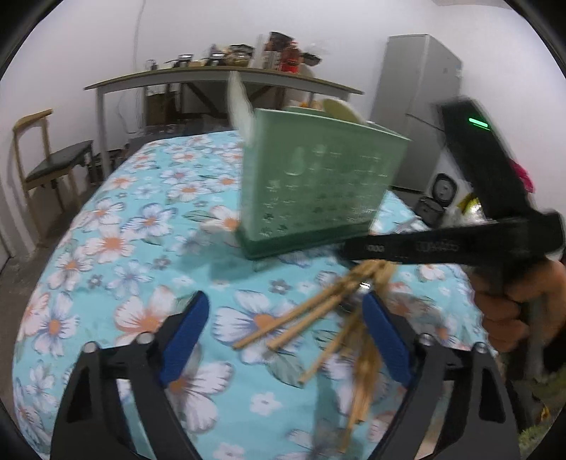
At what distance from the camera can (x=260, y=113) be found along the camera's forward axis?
133 millimetres

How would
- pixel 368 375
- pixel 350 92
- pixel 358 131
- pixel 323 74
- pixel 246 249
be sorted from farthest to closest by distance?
pixel 323 74 → pixel 350 92 → pixel 246 249 → pixel 358 131 → pixel 368 375

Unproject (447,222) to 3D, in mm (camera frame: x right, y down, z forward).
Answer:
(994, -96, 1042)

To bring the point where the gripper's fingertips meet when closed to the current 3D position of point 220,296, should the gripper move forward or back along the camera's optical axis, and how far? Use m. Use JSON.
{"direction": "forward", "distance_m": 0.040}

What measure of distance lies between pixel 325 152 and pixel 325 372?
6.83 inches

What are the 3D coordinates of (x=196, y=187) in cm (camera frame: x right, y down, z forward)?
(-13.0, -7.7, 30.2)

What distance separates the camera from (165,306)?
150 millimetres

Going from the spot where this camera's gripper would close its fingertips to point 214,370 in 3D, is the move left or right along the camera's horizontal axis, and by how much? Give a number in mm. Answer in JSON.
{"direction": "left", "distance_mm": 46}

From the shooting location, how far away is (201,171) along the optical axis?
13.59 inches

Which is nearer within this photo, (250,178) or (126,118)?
(250,178)

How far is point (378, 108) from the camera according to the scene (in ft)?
5.88

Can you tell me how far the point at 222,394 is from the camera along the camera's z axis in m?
0.11

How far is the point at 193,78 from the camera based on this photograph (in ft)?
2.02

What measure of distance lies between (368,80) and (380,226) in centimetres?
227.5

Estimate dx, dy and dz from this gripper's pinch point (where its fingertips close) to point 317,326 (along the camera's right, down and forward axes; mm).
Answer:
(27, 36, 33)

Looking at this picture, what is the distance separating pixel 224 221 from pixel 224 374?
0.568 ft

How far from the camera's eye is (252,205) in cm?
18.4

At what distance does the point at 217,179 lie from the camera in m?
0.33

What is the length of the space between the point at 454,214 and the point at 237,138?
1220mm

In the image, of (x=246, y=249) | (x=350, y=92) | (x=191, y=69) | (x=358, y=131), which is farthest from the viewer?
(x=350, y=92)

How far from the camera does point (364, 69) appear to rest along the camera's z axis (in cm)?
161.5

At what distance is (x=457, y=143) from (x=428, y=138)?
214.8 cm

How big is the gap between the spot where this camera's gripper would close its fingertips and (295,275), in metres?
0.07

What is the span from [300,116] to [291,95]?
1.94m

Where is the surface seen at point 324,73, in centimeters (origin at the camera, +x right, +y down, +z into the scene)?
(40.3, -160.0, 163.7)

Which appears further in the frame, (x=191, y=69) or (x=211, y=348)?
(x=191, y=69)
